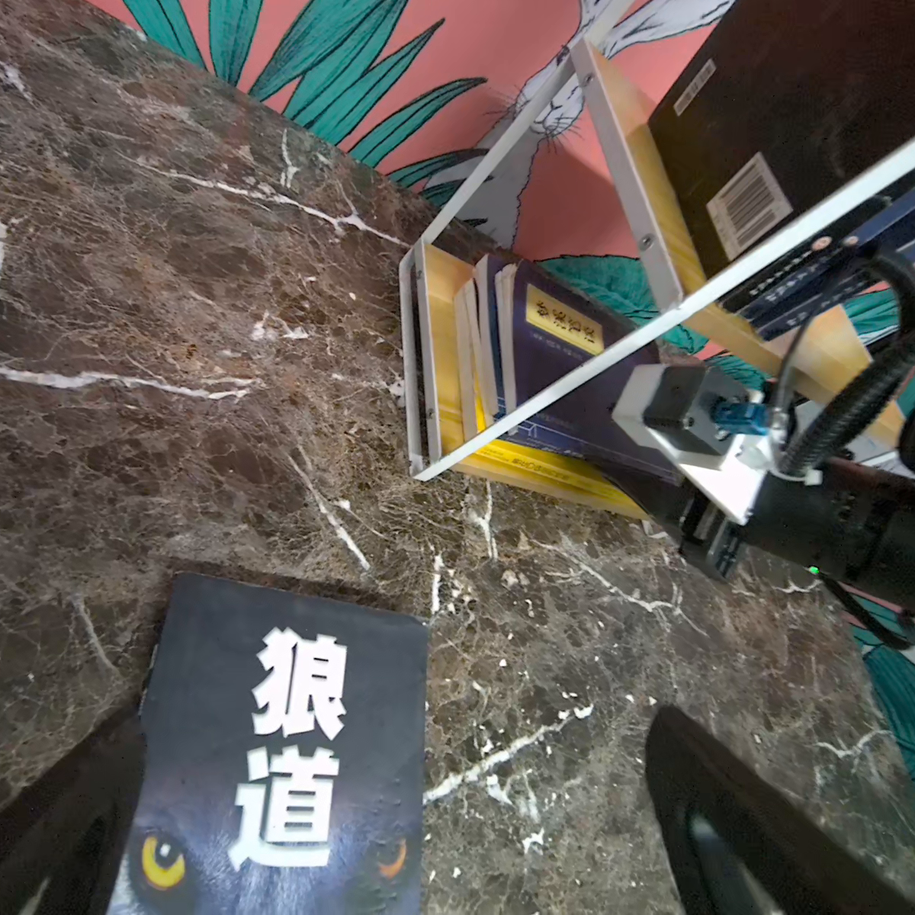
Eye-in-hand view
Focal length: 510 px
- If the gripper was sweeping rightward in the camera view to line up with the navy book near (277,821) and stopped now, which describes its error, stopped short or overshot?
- Overshot.
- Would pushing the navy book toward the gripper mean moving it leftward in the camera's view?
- No.
